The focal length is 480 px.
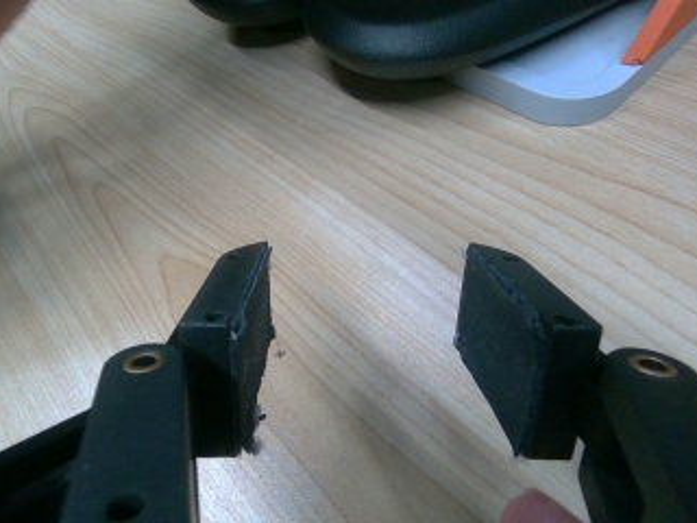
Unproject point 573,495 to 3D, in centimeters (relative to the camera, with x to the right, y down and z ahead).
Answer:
(4.8, 5.1, 10.5)

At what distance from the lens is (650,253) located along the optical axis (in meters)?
0.147

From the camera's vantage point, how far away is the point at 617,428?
6.2 centimetres

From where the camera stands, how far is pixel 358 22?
0.178 meters

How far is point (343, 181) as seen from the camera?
0.180 metres

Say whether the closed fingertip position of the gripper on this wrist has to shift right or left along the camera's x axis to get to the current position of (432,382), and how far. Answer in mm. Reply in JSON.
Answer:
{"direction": "right", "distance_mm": 21}

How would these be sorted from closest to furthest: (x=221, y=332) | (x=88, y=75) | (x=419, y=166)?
(x=221, y=332)
(x=419, y=166)
(x=88, y=75)

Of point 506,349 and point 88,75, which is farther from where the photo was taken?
point 88,75

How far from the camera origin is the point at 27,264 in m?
0.179

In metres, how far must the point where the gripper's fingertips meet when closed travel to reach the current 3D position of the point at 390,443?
0.045

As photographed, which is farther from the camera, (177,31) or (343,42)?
(177,31)

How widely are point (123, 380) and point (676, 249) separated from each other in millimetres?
155

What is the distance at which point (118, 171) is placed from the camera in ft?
0.664

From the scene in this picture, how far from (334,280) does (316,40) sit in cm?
10.4

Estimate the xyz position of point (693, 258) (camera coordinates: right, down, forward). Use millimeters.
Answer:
(101, -1, 145)

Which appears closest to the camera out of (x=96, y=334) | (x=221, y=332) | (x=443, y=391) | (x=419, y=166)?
(x=221, y=332)

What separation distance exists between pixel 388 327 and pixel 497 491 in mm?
51

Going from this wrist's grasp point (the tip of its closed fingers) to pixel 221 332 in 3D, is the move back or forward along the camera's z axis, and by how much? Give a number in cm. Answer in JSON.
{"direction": "back", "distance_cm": 4.3}

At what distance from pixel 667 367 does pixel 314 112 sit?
0.553 ft

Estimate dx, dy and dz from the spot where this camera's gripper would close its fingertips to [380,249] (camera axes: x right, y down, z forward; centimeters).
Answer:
(0.9, -1.0, 4.8)

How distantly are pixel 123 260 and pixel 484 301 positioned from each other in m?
0.138

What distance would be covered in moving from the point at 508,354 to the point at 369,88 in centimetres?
15.7

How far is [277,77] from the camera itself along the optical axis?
223 millimetres

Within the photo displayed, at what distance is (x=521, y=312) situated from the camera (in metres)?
0.078

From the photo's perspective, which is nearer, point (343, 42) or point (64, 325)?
point (64, 325)

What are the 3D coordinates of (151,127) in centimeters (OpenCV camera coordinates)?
(-9.2, -6.3, 21.6)

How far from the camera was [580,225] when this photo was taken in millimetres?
156
